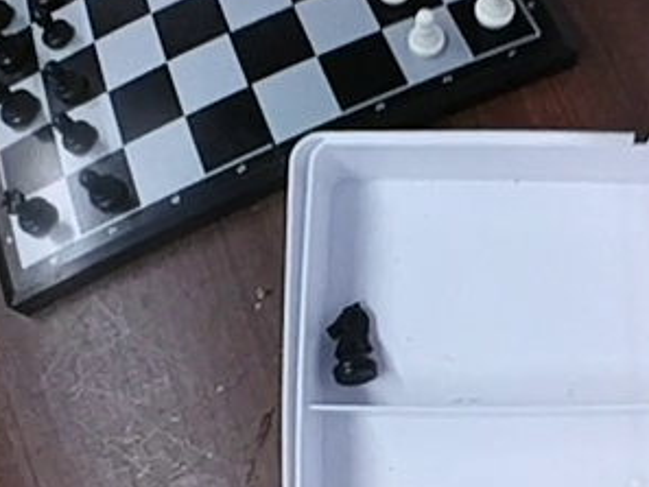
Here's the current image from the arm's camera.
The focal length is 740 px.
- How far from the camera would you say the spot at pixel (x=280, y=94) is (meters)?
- 0.324 m, roughly.
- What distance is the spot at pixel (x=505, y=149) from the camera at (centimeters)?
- It's 27.8 cm away.
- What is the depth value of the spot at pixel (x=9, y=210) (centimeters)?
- The depth is 30.2 cm.
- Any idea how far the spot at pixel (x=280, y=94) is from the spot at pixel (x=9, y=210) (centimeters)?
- About 12.9 cm.
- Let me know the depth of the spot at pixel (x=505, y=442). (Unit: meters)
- 0.280 m or so.
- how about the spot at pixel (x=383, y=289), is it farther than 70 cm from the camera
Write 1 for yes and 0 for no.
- 0
